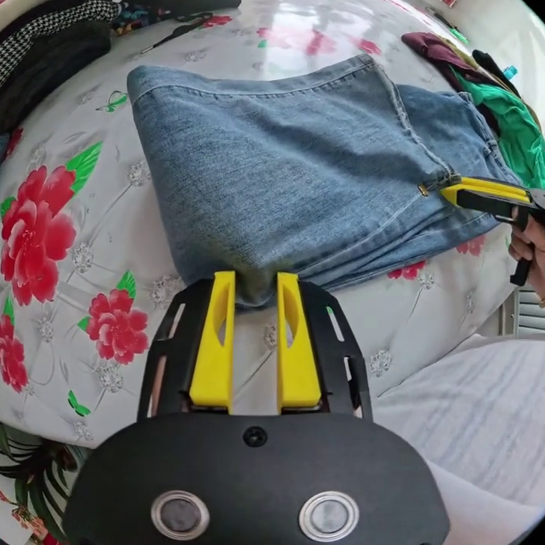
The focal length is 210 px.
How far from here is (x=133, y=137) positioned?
0.195 metres

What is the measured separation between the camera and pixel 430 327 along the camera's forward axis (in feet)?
0.758

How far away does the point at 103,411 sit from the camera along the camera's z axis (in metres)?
0.163

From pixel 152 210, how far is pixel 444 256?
374 mm

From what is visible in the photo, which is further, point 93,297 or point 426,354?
point 426,354

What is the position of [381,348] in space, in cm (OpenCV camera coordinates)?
(12.7, 8.7, 21.9)

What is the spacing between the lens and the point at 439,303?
23.5cm

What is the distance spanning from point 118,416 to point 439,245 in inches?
17.26

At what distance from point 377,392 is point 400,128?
348 mm

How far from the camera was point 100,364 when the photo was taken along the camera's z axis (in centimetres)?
17.1

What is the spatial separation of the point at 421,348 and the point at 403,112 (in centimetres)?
32.7

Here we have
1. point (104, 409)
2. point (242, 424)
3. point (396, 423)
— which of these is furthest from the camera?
point (396, 423)

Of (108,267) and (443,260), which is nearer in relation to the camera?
(108,267)

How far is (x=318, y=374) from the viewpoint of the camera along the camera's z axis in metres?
0.071

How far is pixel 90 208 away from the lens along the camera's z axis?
183 mm

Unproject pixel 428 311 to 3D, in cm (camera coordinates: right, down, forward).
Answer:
(20.5, 5.0, 23.2)

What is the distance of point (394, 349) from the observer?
221 millimetres

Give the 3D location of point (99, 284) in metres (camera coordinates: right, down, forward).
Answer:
(-0.188, 0.013, 0.181)

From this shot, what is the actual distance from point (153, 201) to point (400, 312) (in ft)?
1.009

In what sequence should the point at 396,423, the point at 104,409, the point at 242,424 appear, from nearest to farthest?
the point at 242,424 < the point at 104,409 < the point at 396,423

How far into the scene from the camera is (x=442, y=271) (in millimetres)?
238

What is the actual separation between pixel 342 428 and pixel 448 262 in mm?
306

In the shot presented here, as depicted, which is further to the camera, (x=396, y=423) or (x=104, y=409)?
(x=396, y=423)
